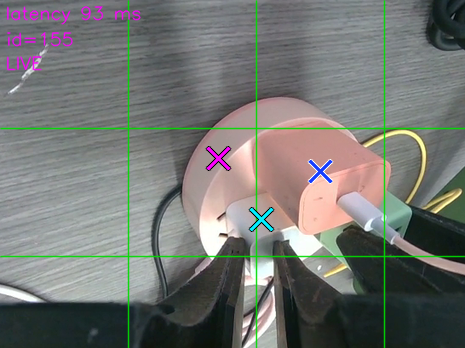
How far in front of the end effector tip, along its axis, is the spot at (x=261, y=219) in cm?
0.7 centimeters

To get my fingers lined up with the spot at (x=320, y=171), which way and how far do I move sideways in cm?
right: 2.3 centimeters

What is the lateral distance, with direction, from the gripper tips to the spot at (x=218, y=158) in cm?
left: 1.8 centimeters

